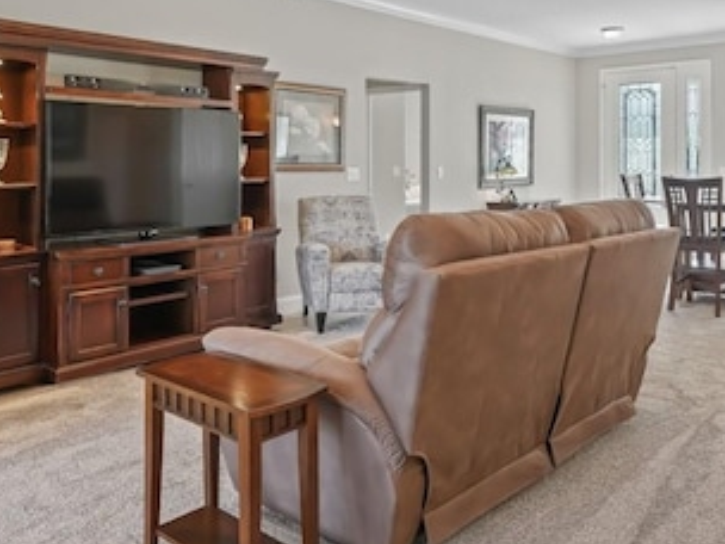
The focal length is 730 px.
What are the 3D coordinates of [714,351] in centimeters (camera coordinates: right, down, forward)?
(221, 47, 504)

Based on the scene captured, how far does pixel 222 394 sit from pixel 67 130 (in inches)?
101

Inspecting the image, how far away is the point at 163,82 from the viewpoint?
477 centimetres

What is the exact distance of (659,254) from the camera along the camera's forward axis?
3.24m

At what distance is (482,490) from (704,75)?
297 inches

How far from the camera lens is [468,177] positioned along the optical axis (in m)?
7.83

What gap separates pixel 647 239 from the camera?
3.09m

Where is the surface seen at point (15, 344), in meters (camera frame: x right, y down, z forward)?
(-1.87, 0.39, 3.85)

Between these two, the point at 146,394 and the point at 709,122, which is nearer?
the point at 146,394

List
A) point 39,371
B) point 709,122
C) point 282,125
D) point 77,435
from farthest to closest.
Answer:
point 709,122 > point 282,125 > point 39,371 > point 77,435

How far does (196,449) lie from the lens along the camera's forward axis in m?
3.25

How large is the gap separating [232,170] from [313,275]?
955 mm

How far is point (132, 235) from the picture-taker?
431 centimetres

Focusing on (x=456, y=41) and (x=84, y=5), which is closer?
(x=84, y=5)

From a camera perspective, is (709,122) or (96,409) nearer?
(96,409)

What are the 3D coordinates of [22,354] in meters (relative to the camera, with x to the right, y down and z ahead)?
(-1.85, 0.44, 3.89)

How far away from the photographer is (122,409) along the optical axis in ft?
12.0

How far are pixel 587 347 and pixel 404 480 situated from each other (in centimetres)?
108

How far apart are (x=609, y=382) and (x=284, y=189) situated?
314 cm

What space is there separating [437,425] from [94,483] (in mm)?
1435

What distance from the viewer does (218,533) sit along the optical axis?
7.52ft

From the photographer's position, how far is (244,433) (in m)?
1.92

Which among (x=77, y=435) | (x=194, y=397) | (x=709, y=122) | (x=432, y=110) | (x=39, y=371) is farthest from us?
(x=709, y=122)
